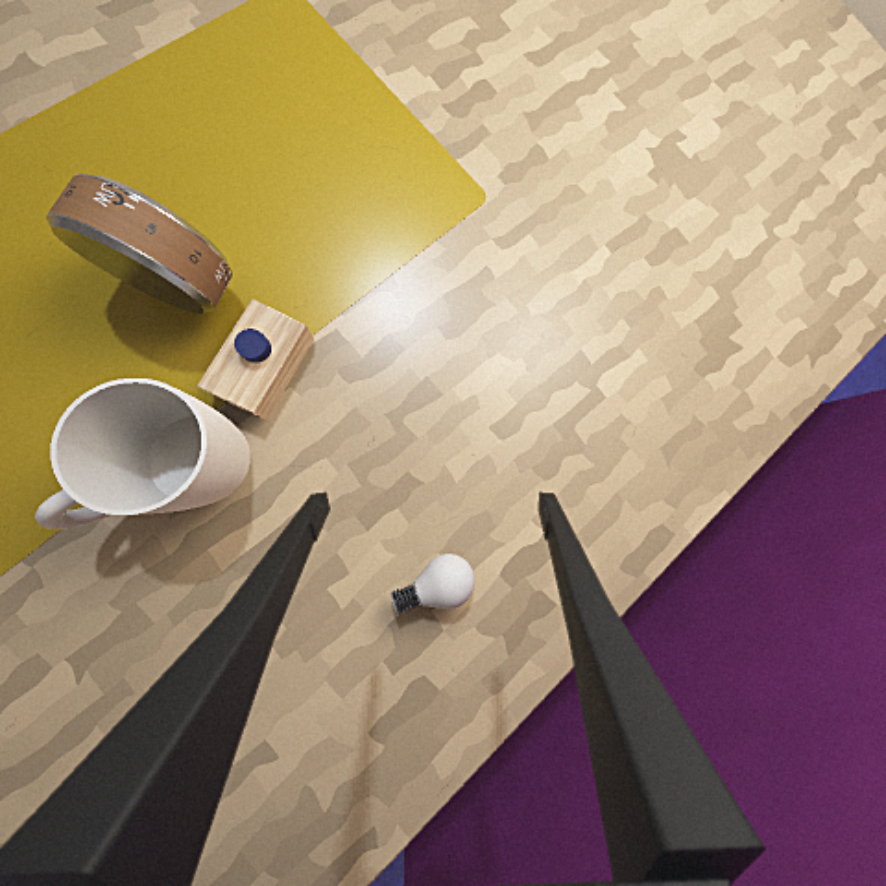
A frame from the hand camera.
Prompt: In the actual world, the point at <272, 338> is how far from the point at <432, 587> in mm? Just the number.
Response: 197

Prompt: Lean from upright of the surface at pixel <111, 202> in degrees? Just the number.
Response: 84

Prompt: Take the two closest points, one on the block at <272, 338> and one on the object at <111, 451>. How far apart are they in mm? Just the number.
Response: 9

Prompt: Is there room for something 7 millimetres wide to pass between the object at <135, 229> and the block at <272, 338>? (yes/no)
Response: Yes

